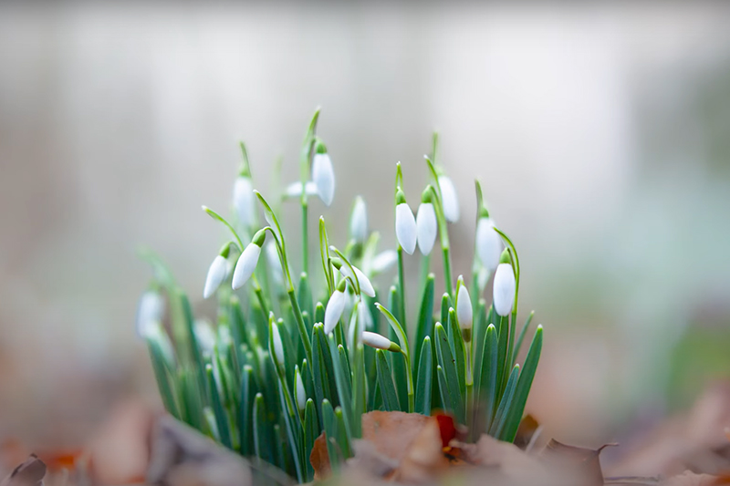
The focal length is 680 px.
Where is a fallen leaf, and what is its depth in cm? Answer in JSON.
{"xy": [576, 460], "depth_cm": 20.8}
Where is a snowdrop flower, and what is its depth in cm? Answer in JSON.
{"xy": [504, 286], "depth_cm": 21.8}
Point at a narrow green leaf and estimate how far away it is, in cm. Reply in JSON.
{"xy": [524, 387], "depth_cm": 23.0}
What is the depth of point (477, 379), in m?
0.235
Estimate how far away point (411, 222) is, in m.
0.225
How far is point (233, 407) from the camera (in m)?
0.260
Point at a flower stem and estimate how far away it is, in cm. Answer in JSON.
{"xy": [300, 324], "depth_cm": 22.5}
